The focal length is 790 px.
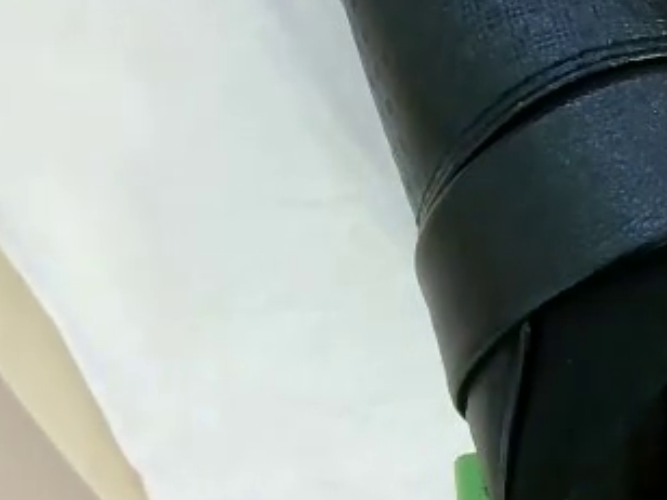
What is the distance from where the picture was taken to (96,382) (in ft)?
1.243

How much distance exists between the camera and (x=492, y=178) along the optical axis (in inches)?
3.80

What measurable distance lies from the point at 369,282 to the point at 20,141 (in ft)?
0.568

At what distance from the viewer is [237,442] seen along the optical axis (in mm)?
352

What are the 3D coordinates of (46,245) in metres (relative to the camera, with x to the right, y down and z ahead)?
(-0.136, -0.002, 0.355)

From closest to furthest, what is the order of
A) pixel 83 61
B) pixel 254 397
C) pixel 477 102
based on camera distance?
pixel 477 102 → pixel 83 61 → pixel 254 397

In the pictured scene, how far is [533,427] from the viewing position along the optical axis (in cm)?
9.0

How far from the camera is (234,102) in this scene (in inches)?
9.94

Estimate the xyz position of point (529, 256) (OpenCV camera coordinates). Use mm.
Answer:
(23, 1, 90)

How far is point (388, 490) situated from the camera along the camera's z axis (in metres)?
0.311

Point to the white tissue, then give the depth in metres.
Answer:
(176, 243), 0.309 metres

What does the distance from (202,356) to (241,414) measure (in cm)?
3.1

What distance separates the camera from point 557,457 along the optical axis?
0.297 ft

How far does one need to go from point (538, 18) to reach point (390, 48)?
24 mm

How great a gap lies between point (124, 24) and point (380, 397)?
163 mm

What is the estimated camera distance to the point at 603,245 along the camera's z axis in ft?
0.277

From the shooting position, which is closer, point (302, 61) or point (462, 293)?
point (462, 293)

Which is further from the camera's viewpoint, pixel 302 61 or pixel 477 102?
pixel 302 61
